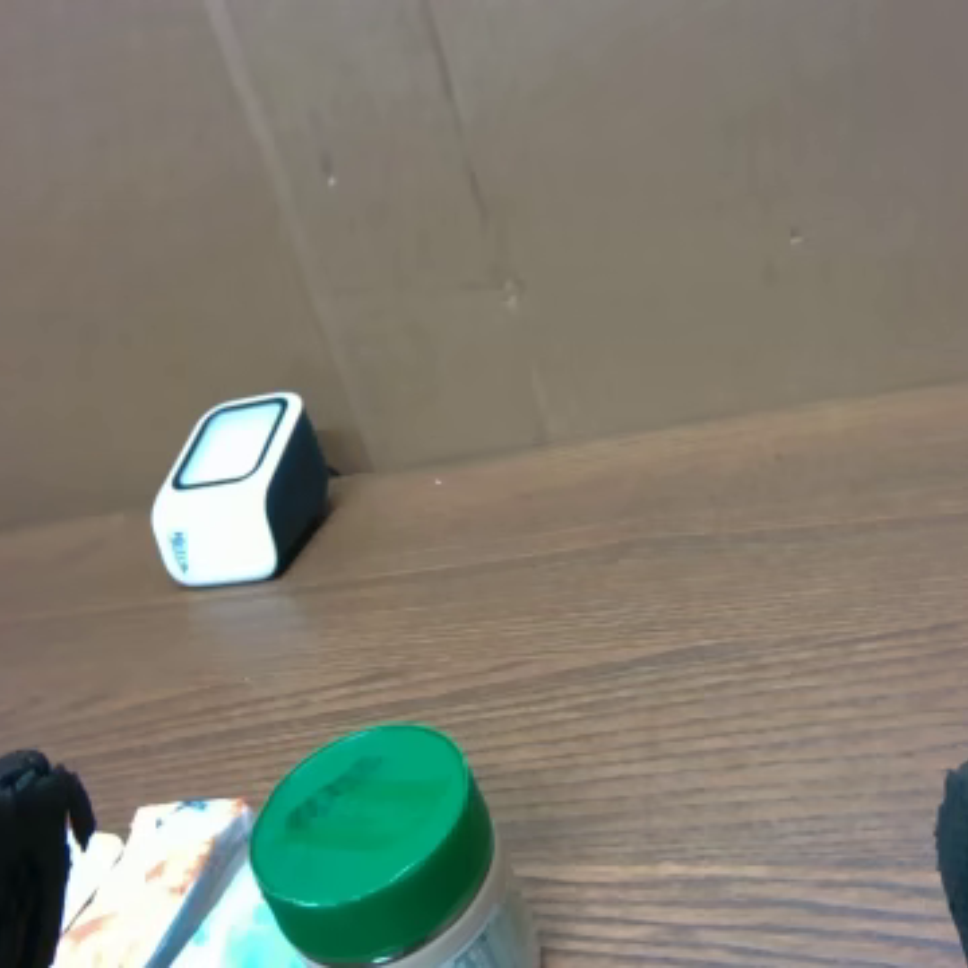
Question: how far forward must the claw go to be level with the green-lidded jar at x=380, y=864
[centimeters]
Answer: Around 9.3 cm to go.

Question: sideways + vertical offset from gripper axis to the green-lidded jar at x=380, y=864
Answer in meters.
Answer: It's 0.038 m left and 0.115 m down.

